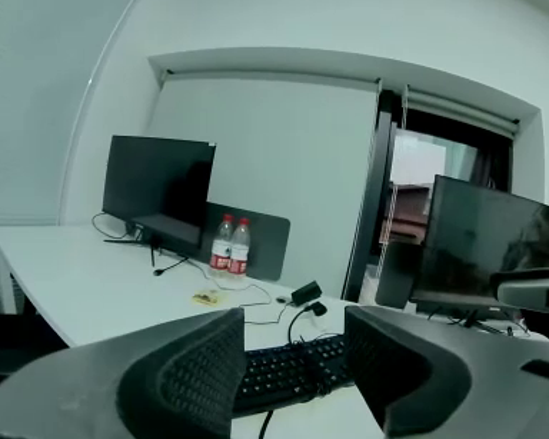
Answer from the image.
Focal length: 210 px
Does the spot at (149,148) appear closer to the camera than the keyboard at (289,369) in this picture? no
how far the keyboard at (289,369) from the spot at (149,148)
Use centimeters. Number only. 83.9
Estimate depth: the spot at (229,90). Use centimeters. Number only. 101.9
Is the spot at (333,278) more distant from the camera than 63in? no
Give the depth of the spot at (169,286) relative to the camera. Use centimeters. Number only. 58.5
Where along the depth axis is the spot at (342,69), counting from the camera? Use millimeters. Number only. 845
